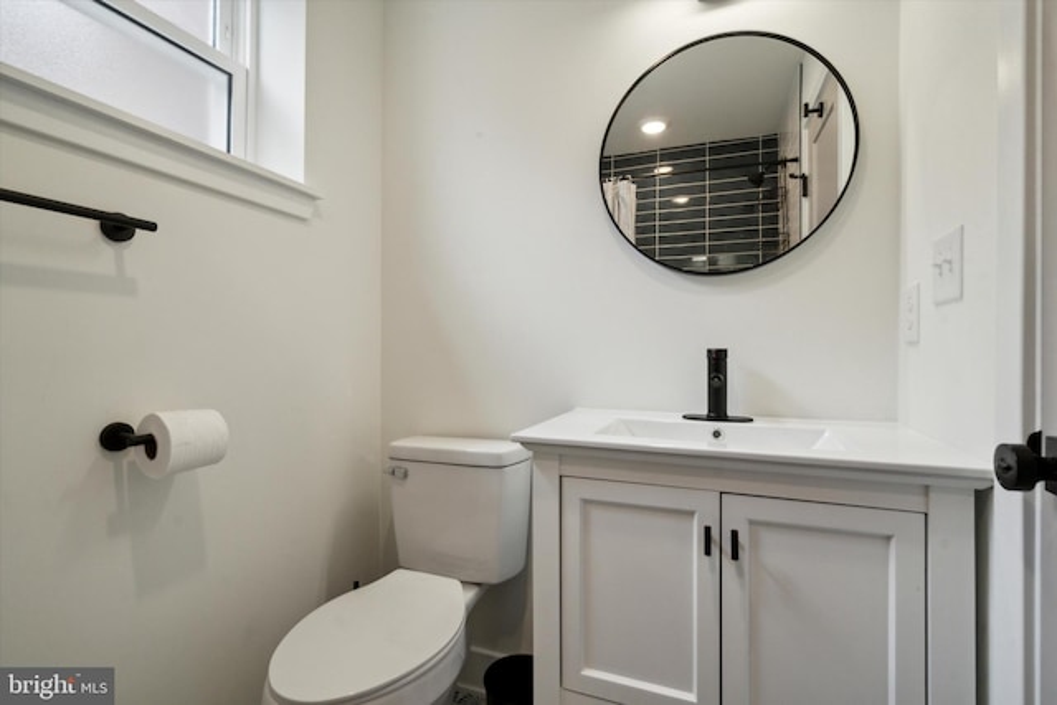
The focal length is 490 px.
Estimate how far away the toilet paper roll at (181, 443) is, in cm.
97.9
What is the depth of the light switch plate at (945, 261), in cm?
91.9
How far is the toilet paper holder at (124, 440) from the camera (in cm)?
97.0
